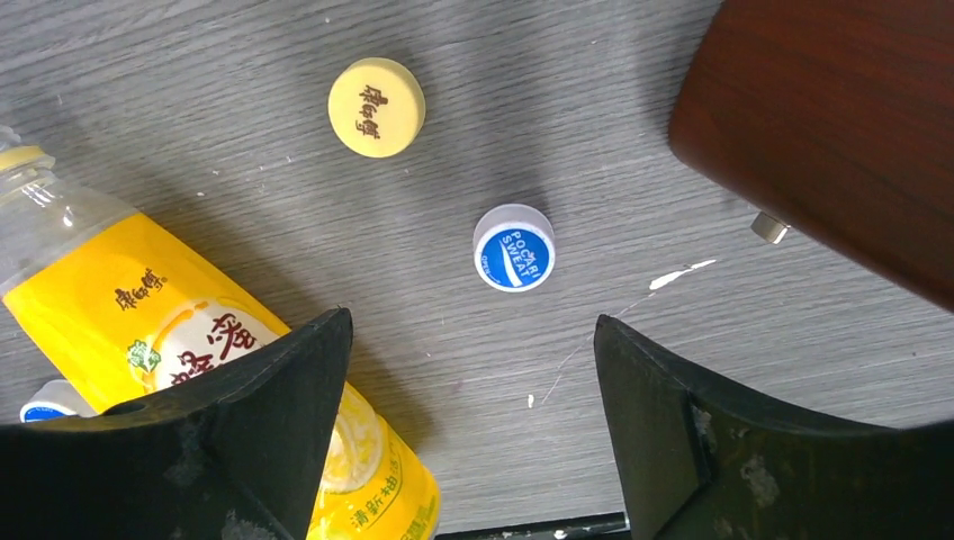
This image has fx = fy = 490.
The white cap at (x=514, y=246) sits 0.037 meters from the gripper's fingertips.
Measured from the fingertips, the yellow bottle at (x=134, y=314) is 0.107 meters away.
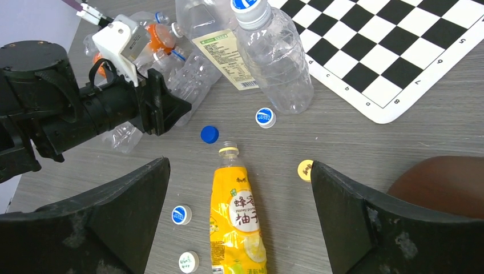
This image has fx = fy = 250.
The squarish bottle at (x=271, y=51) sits 0.143 meters from the gripper's fingertips.
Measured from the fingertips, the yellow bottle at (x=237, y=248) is 0.196 meters away.
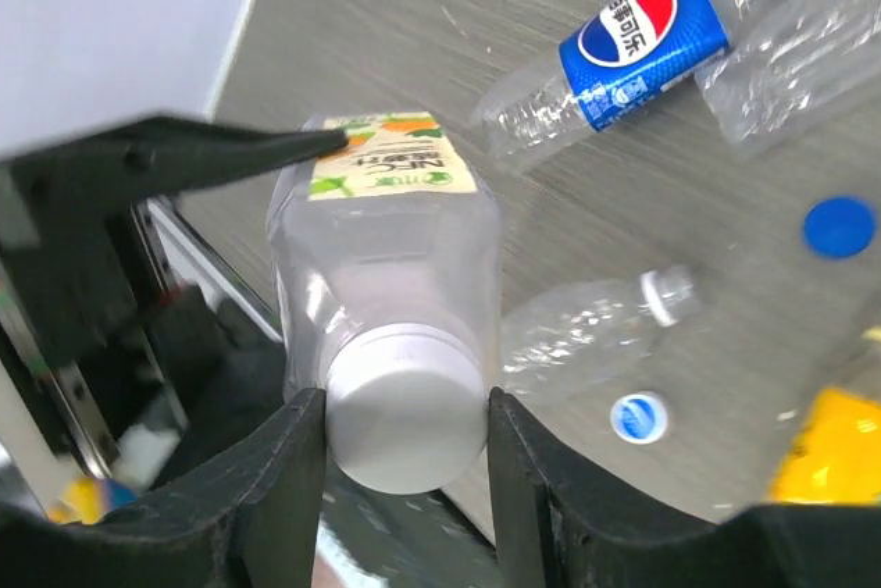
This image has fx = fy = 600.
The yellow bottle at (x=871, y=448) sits 0.226 meters from the gripper's fingertips.
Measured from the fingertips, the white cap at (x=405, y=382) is 0.021 meters away.
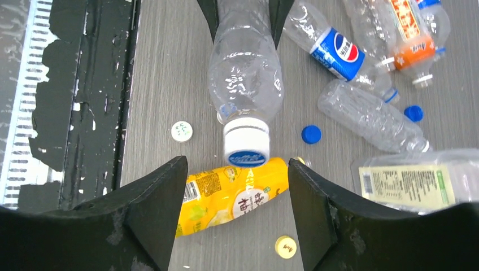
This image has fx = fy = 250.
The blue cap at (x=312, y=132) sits 0.272 meters from the gripper's fingertips.
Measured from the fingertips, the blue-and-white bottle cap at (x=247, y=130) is 0.023 meters away.
